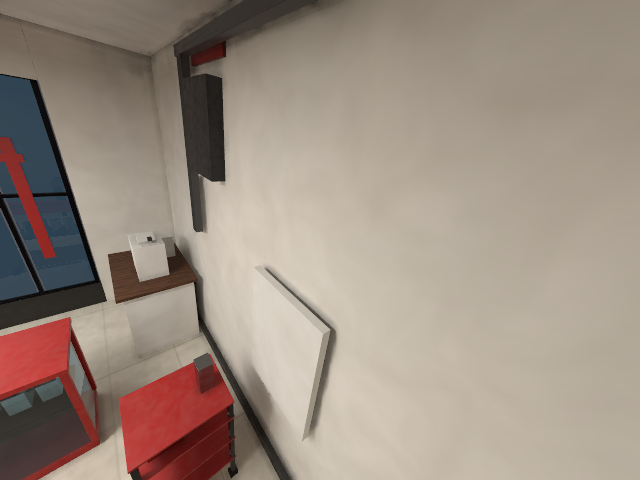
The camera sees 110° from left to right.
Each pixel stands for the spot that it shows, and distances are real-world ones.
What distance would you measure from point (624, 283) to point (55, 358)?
2756 millimetres

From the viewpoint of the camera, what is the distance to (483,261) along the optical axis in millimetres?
573

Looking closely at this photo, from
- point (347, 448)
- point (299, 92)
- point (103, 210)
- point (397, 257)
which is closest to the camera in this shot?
point (397, 257)

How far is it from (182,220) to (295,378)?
8.535 feet

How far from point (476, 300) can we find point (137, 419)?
1.865 metres

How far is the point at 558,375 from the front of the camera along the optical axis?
1.667 feet

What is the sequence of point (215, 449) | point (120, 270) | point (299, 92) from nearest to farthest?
point (299, 92), point (215, 449), point (120, 270)

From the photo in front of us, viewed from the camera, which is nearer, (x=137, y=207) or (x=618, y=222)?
(x=618, y=222)

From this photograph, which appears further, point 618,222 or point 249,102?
point 249,102

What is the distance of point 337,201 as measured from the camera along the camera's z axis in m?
0.900

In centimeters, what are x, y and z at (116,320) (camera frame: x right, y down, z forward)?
(-273.9, 108.4, 302.3)

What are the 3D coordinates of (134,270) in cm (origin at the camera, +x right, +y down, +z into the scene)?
(-217.8, 35.8, 263.6)

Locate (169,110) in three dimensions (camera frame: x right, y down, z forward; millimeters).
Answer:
(-1639, -1410, 2446)

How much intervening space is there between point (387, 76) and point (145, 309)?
300.3 centimetres

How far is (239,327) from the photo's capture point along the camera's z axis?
207.5cm

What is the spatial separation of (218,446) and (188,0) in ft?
9.185

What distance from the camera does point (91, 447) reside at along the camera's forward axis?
1.856 metres

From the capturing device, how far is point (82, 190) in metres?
2.672

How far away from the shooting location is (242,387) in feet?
7.758

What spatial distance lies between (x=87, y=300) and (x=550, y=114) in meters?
4.709

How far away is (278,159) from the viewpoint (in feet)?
3.742

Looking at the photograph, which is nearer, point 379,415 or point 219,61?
point 379,415

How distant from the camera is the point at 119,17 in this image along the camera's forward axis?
162.7 cm
